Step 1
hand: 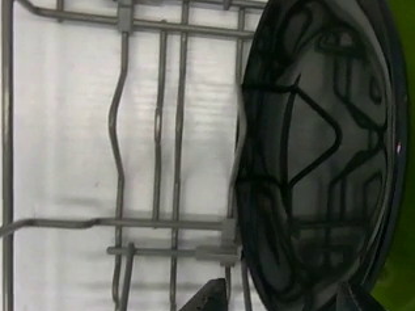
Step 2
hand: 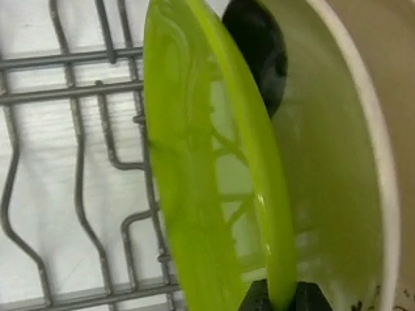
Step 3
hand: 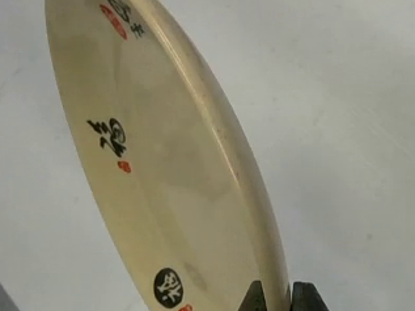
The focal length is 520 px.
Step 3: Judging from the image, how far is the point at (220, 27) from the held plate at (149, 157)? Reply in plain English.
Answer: 28 cm
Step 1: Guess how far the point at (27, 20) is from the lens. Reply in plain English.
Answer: Looks like 27 cm.
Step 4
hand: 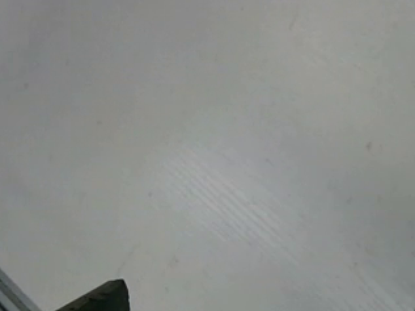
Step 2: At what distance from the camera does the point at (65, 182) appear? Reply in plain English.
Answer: Depth: 26 cm.
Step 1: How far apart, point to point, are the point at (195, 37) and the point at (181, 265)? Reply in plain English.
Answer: I'd say 12 cm.
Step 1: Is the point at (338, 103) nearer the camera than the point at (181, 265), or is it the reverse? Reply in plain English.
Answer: Should be the point at (338, 103).
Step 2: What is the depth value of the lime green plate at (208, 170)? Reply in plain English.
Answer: I'd say 20 cm.
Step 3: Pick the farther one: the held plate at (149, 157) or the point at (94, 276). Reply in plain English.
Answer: The more distant is the point at (94, 276).
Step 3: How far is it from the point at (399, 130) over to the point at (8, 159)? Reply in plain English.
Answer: Around 37 cm, point to point.
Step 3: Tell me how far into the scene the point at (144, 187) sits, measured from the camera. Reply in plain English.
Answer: Approximately 22 cm.
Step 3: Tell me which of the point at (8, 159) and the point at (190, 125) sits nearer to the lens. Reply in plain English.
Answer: The point at (190, 125) is nearer the lens.
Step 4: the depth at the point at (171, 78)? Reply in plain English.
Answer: It's 41 cm away.
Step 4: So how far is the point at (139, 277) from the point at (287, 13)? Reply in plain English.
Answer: 22 cm or so.
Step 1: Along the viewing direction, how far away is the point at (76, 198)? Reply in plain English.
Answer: About 28 cm from the camera.
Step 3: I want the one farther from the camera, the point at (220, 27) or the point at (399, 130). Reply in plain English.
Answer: The point at (220, 27) is the more distant one.
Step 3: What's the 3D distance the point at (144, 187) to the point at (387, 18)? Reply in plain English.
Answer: About 27 cm, straight-line.
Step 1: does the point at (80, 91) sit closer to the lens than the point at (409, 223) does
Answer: no
